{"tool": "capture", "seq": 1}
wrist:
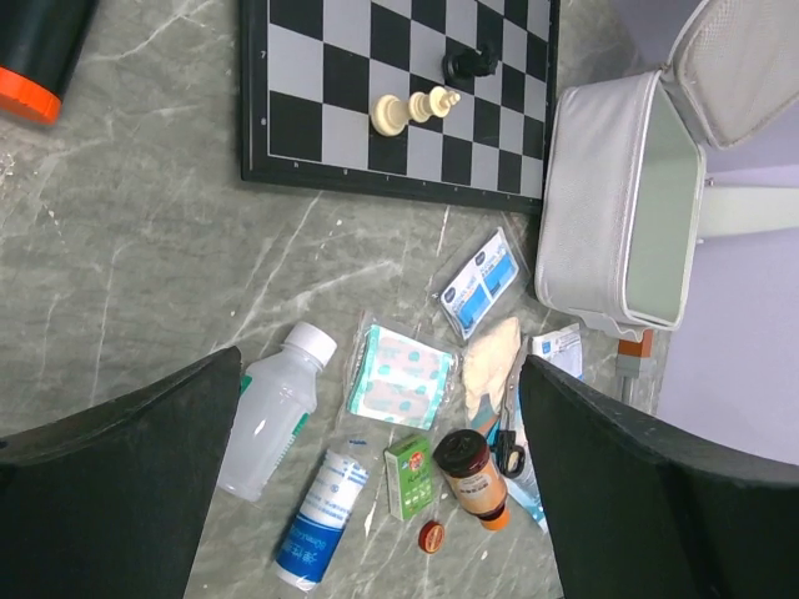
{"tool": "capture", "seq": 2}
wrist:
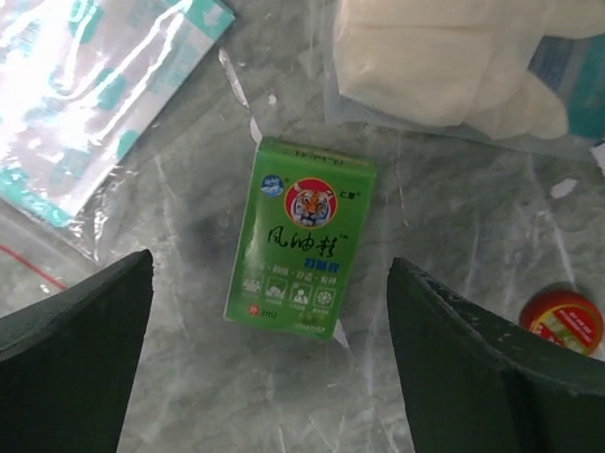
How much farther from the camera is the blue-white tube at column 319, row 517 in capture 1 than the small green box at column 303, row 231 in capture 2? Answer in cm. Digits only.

16.3

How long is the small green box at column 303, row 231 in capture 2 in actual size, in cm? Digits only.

5.9

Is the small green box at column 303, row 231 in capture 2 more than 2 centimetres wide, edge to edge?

Yes

